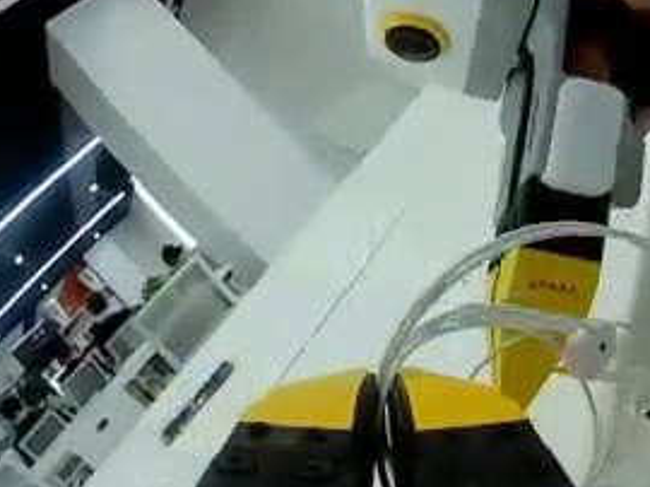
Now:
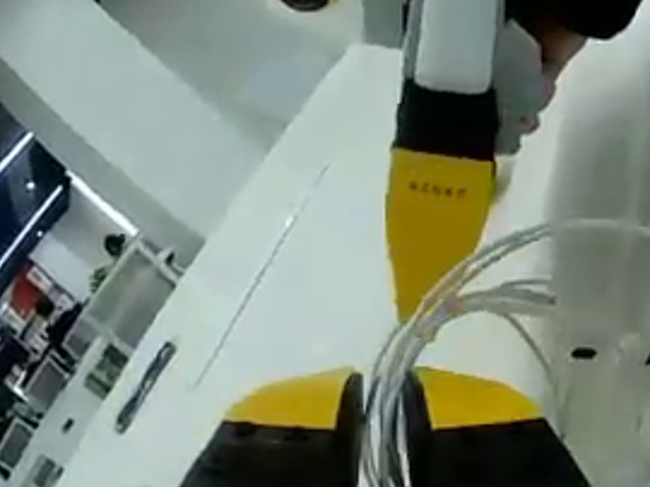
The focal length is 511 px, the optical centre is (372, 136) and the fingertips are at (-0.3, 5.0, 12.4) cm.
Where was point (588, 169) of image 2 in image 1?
out of view
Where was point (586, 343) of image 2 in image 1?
out of view
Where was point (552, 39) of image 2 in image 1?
[640, 109]
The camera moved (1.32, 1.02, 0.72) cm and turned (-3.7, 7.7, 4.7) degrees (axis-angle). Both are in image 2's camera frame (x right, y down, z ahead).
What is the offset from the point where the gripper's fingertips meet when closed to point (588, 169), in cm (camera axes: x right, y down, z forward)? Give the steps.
Same point in image 1: out of view, so can't triangulate
Estimated depth ≈ 20.5 cm
Right of the camera ≈ 9.3 cm
Down from the camera ≈ 1.4 cm
Offset = (right, down, depth) − fingertips = (9.3, 1.4, 20.5) − (-0.3, 5.0, 12.4) = (9.6, -3.6, 8.1) cm
Between the fingers? no
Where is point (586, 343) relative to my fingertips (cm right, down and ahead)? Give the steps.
Same point in image 1: out of view, so can't triangulate
Estimated depth ≈ 14.2 cm
Right of the camera ≈ 6.8 cm
Down from the camera ≈ 6.5 cm
Offset = (right, down, depth) − fingertips = (6.8, 6.5, 14.2) − (-0.3, 5.0, 12.4) = (7.1, 1.5, 1.8) cm
Between the fingers? no
